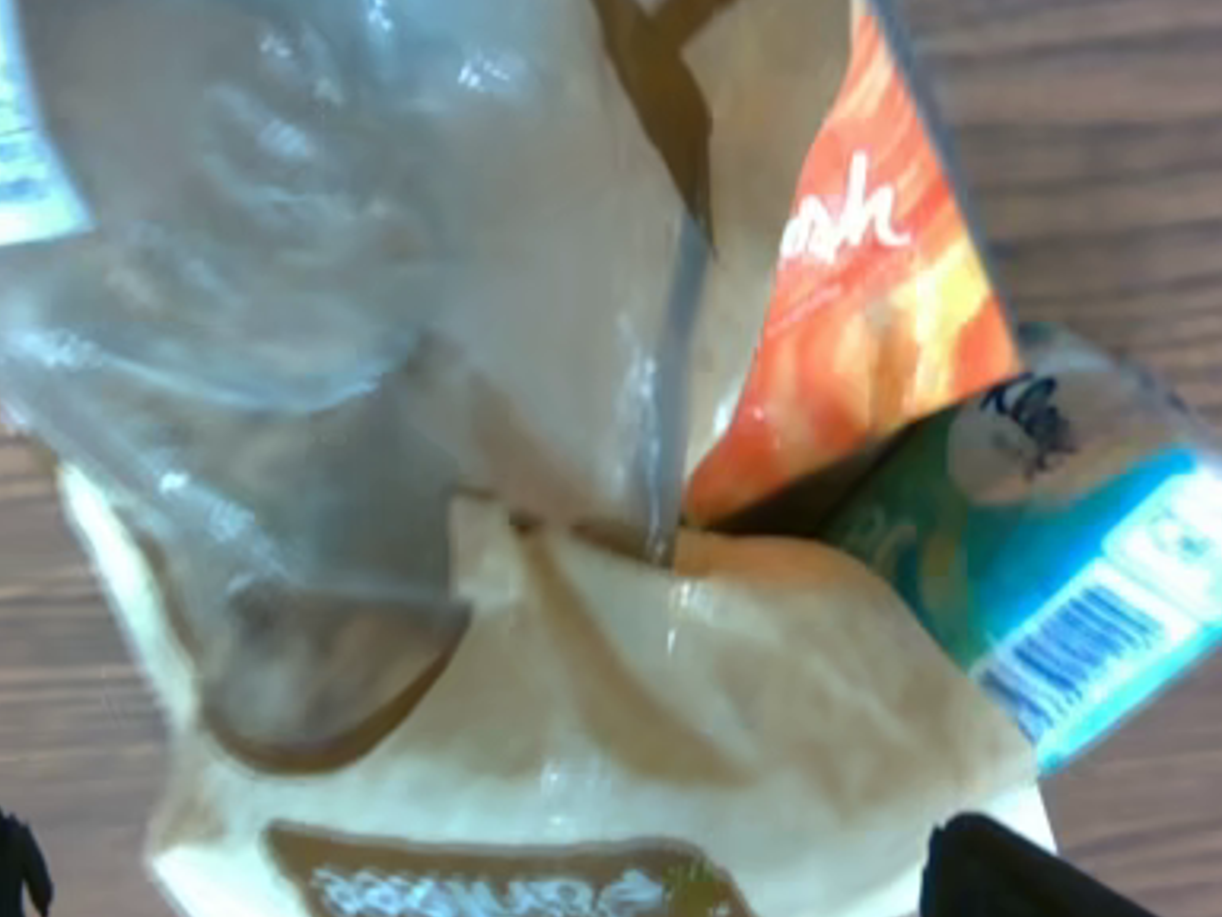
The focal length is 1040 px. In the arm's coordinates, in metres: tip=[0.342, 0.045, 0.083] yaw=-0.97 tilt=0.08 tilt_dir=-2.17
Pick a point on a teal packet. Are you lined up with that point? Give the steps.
Teal packet: pixel (1070, 530)
Where the gripper would land: (488, 433)
Gap right in the picture ≈ 0.073 m
Gap up in the picture ≈ 0.008 m, after correcting for the viewing angle (in raw pixels, the point is below the landing spot)
Picture right, in the arm's axes = (cos(yaw), sin(yaw)) = (cos(-0.97), sin(-0.97)) = (0.565, -0.825)
Picture up, in the arm's axes = (-sin(yaw), cos(yaw)) = (0.825, 0.565)
Move = gap right × picture right + gap up × picture up = 0.073 × (0.565, -0.825) + 0.008 × (0.825, 0.565) = (0.048, -0.056) m
Goal = tip + move = (0.342, 0.045) + (0.048, -0.056) = (0.390, -0.011) m
Length of the move = √(0.048² + (-0.056)²) = 0.074 m
Lined up (within 0.02 m)? 0.074 ≥ 0.02, so no
